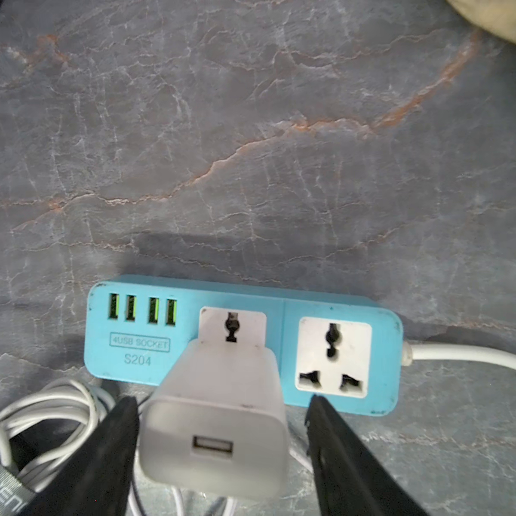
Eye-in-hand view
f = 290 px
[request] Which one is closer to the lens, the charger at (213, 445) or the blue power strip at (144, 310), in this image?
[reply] The charger.
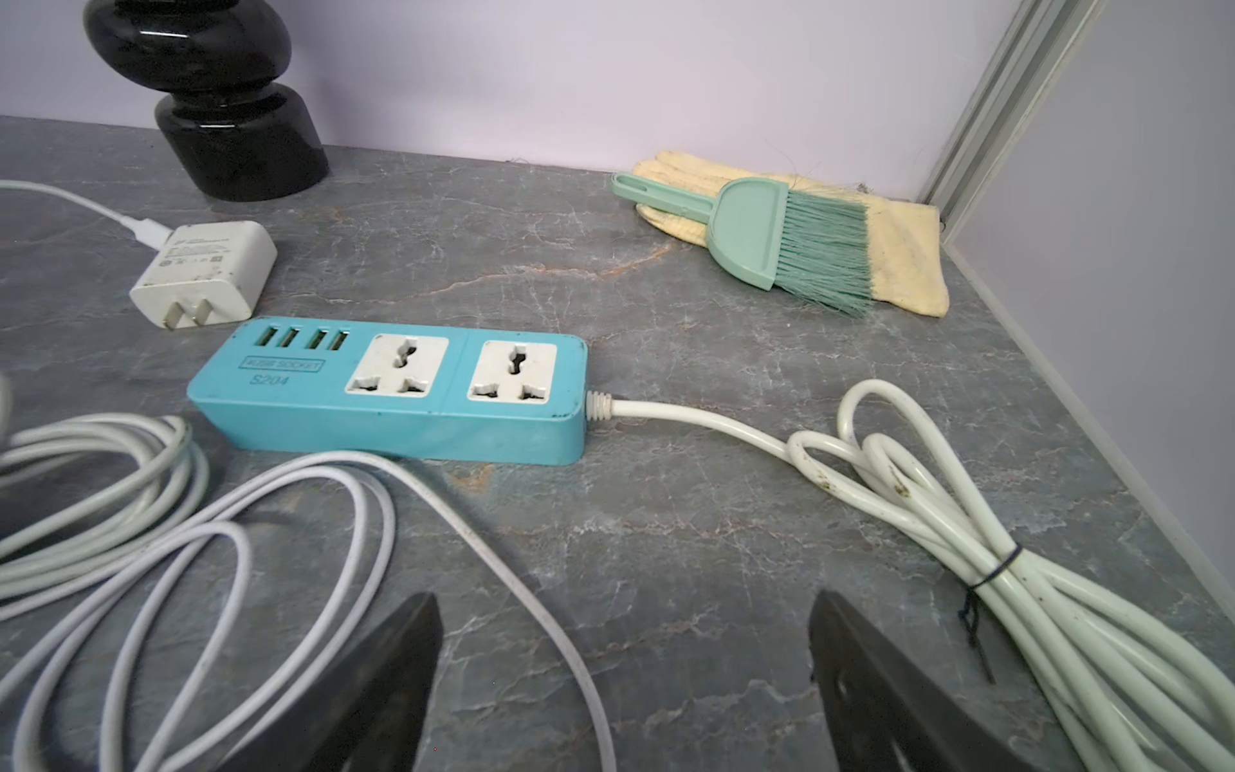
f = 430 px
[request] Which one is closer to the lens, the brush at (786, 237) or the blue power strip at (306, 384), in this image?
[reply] The blue power strip.
